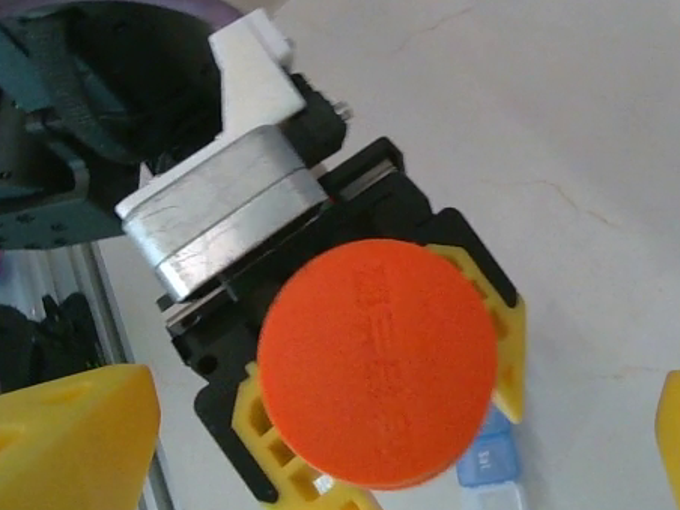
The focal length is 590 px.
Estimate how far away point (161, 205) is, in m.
0.131
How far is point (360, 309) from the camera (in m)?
0.125
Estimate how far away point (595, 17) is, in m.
0.528
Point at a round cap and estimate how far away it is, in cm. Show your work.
Pixel: (376, 348)
Edge pixels: (337, 479), (415, 246)
Size in pixels = √((415 − 337)² + (479 − 246)²) = 246 px
Actual size ≈ 4.9 cm
Depth = focal length × actual size / size in pixels = 590 × 4.9 / 246 = 11.8 cm
